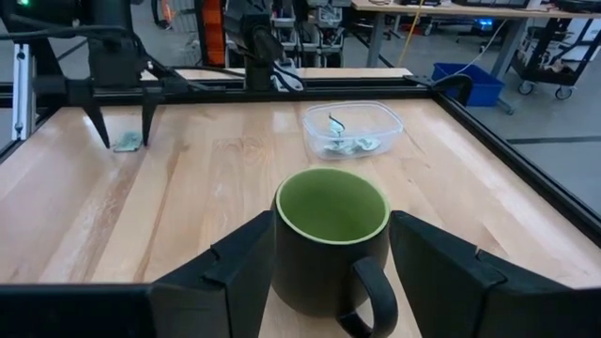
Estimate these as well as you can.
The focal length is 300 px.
Question: Along the gripper's pointing direction, would the mug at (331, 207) lie beyond a 6 cm advance? True or false?
Answer: true

